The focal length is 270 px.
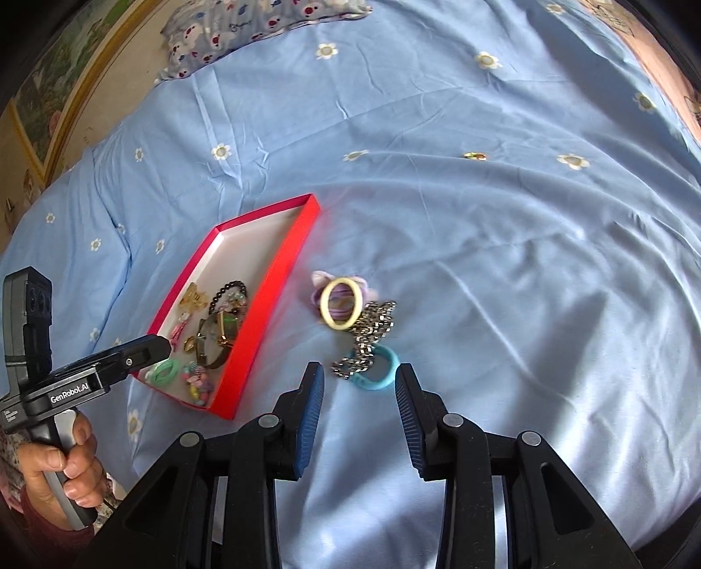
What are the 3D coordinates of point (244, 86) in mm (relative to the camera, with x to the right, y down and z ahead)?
(-254, -488, 429)

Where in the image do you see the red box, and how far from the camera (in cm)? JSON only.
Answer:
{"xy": [262, 315], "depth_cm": 23.8}

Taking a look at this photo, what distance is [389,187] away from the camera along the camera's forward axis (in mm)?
296

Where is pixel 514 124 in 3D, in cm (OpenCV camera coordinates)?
(25.1, -28.1, 30.5)

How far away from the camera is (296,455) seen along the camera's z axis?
0.218ft

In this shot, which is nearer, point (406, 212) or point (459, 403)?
point (459, 403)

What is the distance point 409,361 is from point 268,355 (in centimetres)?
12.1

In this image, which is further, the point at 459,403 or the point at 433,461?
the point at 459,403

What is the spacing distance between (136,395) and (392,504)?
360 mm

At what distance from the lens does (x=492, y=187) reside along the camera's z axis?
0.760 feet

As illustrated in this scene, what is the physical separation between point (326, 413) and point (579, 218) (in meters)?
0.262

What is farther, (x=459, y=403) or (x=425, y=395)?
(x=459, y=403)

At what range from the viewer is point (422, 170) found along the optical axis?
0.294 m

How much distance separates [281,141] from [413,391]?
1.855ft

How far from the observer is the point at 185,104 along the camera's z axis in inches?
16.92

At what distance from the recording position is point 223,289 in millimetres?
317

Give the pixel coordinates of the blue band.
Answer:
[376, 372]

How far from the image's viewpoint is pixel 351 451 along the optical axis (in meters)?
0.137

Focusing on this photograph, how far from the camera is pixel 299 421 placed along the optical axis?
7.8 cm
